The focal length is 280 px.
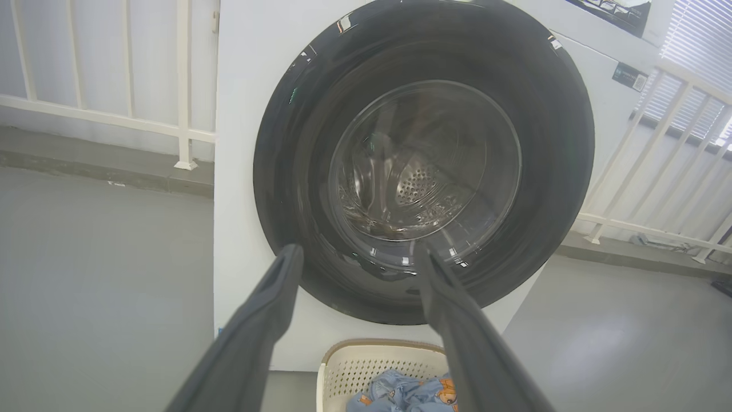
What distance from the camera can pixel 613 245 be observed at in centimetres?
165.0

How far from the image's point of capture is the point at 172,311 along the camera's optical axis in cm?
65.7

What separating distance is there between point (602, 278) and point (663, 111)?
35.75 inches

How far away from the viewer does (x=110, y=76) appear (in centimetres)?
103.9

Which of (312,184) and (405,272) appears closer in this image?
(312,184)

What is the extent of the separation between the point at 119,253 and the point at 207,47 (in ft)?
2.63

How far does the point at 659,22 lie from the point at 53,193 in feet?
5.40

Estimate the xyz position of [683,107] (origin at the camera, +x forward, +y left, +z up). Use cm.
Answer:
(135.4, -160.6, 57.6)

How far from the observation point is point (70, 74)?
3.310 ft

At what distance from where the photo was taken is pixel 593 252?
1.53 meters

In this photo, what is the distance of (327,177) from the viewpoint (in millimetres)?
404

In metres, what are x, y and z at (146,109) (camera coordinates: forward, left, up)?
(1.116, 0.906, 0.455)

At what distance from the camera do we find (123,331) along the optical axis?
58.0 centimetres

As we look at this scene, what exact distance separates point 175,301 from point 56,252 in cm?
38.7

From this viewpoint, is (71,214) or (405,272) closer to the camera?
(405,272)

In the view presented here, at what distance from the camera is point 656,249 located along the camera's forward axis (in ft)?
5.72

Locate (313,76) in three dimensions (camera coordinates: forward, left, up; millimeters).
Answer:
(318, 62, 163)

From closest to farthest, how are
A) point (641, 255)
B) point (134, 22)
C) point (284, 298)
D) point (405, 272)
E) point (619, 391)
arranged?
point (284, 298), point (405, 272), point (619, 391), point (134, 22), point (641, 255)

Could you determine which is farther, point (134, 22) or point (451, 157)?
point (134, 22)

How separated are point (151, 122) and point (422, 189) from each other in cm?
124.0

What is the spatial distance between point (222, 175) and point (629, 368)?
49.50 inches

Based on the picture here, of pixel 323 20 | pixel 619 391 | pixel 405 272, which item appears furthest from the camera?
pixel 619 391

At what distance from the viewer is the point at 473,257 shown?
19.08 inches
